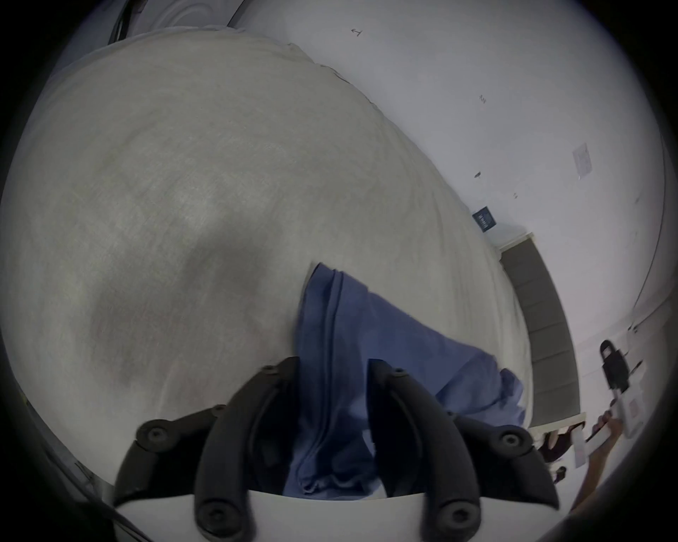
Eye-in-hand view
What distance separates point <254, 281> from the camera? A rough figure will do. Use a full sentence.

Relative to the camera, point <254, 281> sits at a depth of 0.12 m.

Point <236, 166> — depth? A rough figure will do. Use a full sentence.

The distance from the camera to point <236, 166> is 0.14 m.

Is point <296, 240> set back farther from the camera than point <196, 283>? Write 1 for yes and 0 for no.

1

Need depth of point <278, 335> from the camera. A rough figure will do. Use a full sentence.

The distance from the camera to point <278, 335> is 0.12 m.

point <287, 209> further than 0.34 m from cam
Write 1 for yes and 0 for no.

0

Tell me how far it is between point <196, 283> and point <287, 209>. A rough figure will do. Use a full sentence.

distance from point <196, 283> to point <287, 209> is roughly 0.10 m

